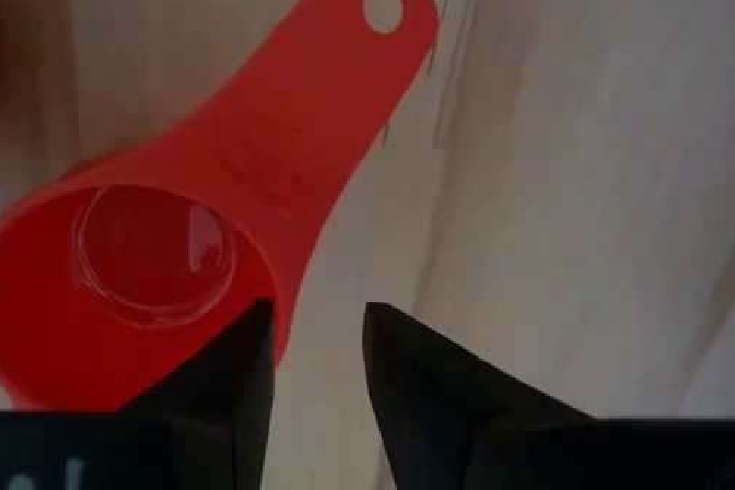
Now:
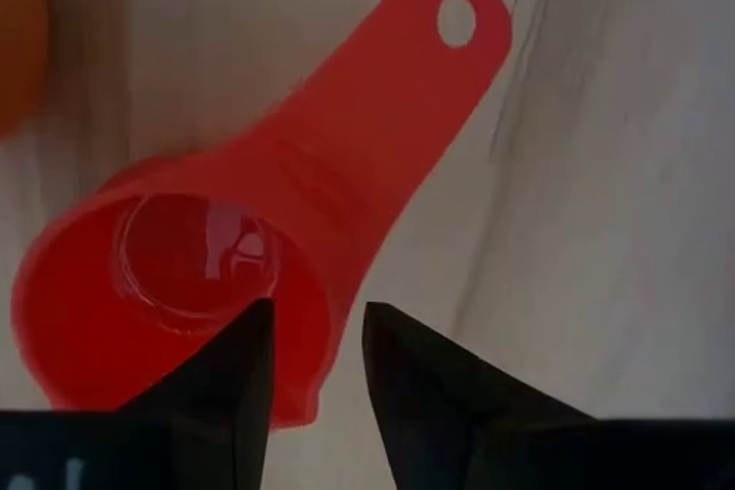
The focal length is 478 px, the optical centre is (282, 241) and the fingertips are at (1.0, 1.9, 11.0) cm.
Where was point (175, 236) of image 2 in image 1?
[132, 232]
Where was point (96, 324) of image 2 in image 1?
[54, 320]
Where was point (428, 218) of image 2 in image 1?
[378, 208]
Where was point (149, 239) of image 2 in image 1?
[106, 231]
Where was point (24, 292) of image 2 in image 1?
out of view
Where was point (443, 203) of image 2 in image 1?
[391, 193]
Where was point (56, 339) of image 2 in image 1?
[12, 334]
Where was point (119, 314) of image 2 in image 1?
[78, 308]
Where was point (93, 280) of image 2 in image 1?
[51, 277]
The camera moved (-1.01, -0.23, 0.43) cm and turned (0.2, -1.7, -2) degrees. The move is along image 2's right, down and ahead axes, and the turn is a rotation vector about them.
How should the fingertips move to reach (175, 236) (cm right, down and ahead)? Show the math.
In image 1: (132, 232)
Lens distortion: small
Corrected for the turn = (132, 232) rotated by (-0.2, 1.7, 2) degrees = (148, 229)
Parallax in x = 148 − 175 = -27 px
Pixels from centre = 148 − 282 = -134 px
Depth = (focal length × move right − pixels from centre × move ahead) / parallax = (478 × (-1.01) − (-134) × 0.43) / (-27) = (-482.78 − (-57.62)) / (-27) = -425.16 / (-27) = 15.7 cm
Right of the camera = (x − centre x) × depth / focal length = (175 − 282) × 15.7 / 478 = -3.5 cm
Down from the camera = (y − centre y) × depth / focal length = (236 − 241) × 15.7 / 478 = -0.2 cm
Offset = (right, down, depth) − fingertips = (-3.5, -0.2, 15.7) − (1.0, 1.9, 11.0) = (-4.5, -2.1, 4.7) cm
If I closed now, would that point be between the fingertips? no
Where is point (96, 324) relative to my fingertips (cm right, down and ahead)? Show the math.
In image 1: (54, 320)
Lens distortion: small
Corrected for the turn = (54, 320) rotated by (-0.2, 1.7, 2) degrees = (68, 313)
Parallax in x = 68 − 96 = -28 px
Pixels from centre = 68 − 282 = -214 px
Depth = (focal length × move right − pixels from centre × move ahead) / parallax = (478 × (-1.01) − (-214) × 0.43) / (-28) = (-482.78 − (-92.02)) / (-28) = -390.76 / (-28) = 14.0 cm
Right of the camera = (x − centre x) × depth / focal length = (96 − 282) × 14.0 / 478 = -5.4 cm
Down from the camera = (y − centre y) × depth / focal length = (324 − 241) × 14.0 / 478 = 2.4 cm
Offset = (right, down, depth) − fingertips = (-5.4, 2.4, 14.0) − (1.0, 1.9, 11.0) = (-6.4, 0.5, 3.0) cm
If I closed now, would that point be between the fingertips? no
